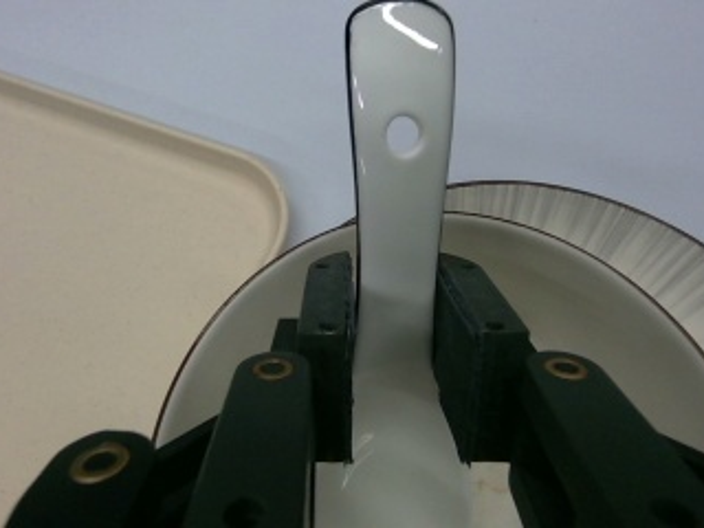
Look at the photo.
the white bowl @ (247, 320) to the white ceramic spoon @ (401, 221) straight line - 33 mm
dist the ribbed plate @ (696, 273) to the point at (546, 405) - 125 mm
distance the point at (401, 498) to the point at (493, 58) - 199 mm
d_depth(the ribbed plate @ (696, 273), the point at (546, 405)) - 90 mm
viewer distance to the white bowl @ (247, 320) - 87 mm
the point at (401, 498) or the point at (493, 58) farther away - The point at (493, 58)
